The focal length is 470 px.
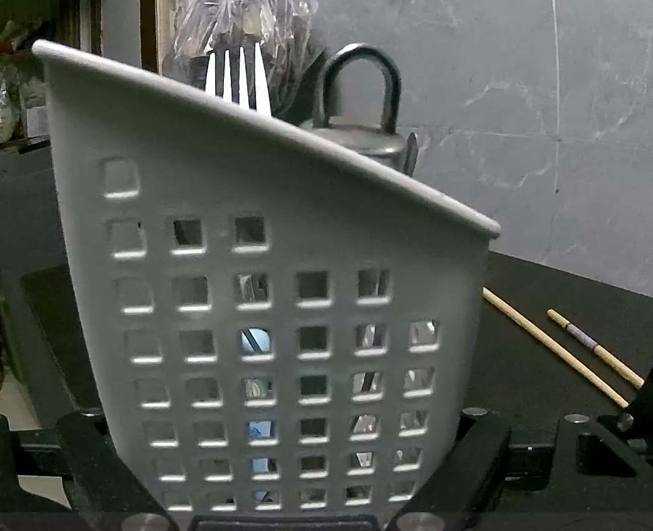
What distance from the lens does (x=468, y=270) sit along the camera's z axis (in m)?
0.07

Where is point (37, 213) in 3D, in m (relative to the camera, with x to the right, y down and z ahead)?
(-0.702, -0.134, 0.984)

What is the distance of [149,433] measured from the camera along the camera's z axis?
3.12 inches

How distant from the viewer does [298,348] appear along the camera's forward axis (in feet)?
0.25

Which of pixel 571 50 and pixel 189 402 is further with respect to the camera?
pixel 571 50

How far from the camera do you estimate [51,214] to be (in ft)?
3.32

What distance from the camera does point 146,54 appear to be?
2.767 feet

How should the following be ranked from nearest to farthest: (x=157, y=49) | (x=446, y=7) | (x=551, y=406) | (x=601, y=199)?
1. (x=551, y=406)
2. (x=601, y=199)
3. (x=446, y=7)
4. (x=157, y=49)

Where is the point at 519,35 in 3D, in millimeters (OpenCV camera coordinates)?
(229, -265, 463)

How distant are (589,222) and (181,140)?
0.51m

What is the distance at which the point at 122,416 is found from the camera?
0.08m

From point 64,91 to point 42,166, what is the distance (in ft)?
3.73

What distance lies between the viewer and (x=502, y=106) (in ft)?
1.67

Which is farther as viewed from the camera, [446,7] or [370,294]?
[446,7]

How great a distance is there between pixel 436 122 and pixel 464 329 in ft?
1.83

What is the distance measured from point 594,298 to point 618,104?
0.670 feet

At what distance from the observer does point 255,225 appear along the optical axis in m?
0.07

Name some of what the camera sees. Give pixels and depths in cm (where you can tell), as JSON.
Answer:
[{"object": "grey perforated utensil holder", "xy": [279, 297], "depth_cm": 7.3}, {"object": "fork", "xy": [241, 79]}]
